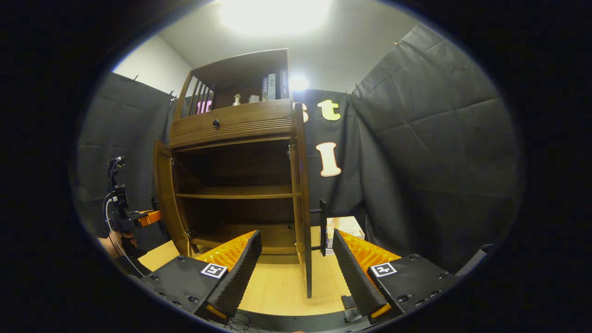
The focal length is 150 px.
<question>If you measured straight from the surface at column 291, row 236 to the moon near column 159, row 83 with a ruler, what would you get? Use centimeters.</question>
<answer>moon not found</answer>
